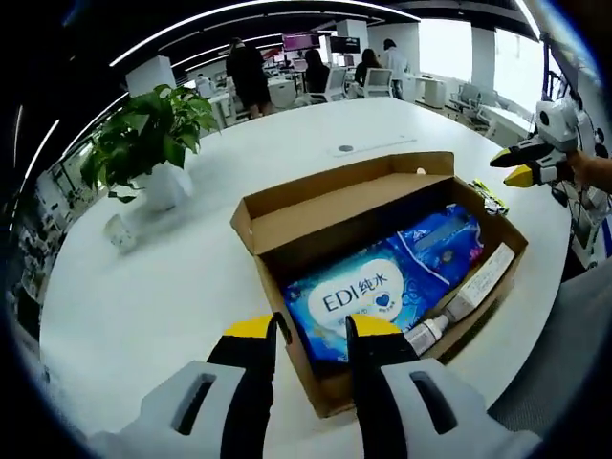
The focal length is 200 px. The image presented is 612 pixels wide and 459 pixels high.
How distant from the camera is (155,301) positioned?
25.1 cm

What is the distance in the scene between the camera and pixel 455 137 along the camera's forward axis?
0.550 metres

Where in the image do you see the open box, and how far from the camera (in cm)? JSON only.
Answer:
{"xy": [287, 225], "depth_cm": 24.2}

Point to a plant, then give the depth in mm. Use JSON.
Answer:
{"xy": [152, 143], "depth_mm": 284}

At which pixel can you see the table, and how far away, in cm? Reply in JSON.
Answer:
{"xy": [172, 278], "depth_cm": 28.2}

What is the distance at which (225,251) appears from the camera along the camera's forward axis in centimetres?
31.2

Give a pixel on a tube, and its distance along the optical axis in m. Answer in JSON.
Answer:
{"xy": [469, 295], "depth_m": 0.147}

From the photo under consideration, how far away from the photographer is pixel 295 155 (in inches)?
20.12

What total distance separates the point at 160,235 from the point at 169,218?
5.5 cm

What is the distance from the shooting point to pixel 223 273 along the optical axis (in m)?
0.282

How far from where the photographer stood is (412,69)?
322.9 centimetres

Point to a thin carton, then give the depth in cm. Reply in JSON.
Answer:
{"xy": [482, 280], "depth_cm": 15.3}

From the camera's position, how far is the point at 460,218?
0.731 ft

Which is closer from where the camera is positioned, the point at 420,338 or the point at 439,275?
the point at 420,338

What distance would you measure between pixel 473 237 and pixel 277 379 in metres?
0.306

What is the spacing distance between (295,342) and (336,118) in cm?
78.6

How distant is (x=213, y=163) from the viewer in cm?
57.1

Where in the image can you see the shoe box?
[359, 200]

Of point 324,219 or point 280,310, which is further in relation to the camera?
point 324,219

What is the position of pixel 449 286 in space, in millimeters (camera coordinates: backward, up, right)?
(-204, -74, 173)

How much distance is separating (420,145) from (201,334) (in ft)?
2.185

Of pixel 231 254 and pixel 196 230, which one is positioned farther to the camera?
pixel 196 230

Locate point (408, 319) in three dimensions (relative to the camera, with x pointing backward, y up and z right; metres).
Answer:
(-0.180, -0.098, 0.102)
